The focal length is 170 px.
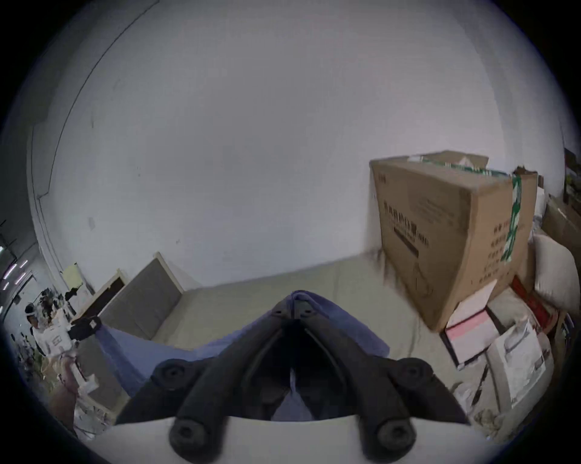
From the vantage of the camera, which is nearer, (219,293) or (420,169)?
(420,169)

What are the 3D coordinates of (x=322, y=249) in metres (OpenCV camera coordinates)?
(0.183, 0.095, 0.961)

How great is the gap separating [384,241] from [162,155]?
4.545 feet

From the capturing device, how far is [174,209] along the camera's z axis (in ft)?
3.01

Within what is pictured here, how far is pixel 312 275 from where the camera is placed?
922 mm

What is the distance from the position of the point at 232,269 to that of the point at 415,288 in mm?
1017

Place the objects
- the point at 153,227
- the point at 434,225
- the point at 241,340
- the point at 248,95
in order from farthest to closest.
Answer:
the point at 153,227 → the point at 248,95 → the point at 434,225 → the point at 241,340

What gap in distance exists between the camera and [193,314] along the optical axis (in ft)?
2.91

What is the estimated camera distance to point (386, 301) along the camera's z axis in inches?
23.61

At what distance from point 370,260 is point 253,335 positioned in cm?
92.1

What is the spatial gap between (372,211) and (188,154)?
104.6 centimetres

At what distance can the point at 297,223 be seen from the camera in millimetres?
907

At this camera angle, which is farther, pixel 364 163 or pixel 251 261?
pixel 251 261

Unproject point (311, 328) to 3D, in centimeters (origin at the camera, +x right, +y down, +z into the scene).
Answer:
(1.1, 4.9, 7.8)

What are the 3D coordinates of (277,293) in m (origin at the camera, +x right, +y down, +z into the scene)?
(-0.072, 0.327, 0.884)

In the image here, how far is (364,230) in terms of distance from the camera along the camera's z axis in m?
0.90

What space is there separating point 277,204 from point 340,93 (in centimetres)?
63.9

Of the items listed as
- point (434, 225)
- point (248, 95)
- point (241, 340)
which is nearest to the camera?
point (241, 340)

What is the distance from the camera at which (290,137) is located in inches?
28.51

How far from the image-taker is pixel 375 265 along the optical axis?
812mm

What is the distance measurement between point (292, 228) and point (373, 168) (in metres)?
0.52

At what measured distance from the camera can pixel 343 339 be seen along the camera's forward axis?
2.66 inches

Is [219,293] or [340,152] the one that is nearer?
[340,152]
